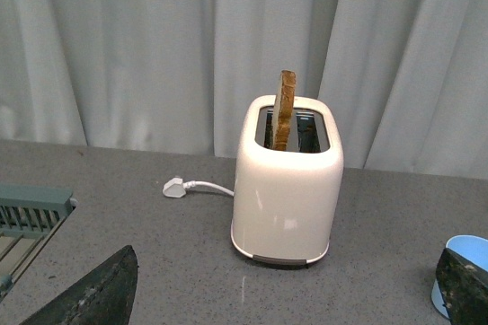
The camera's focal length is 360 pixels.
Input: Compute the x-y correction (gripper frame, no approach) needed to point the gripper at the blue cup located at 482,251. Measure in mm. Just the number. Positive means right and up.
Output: 270, -210
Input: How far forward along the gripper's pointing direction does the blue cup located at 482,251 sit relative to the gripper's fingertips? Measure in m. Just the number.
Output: 0.259
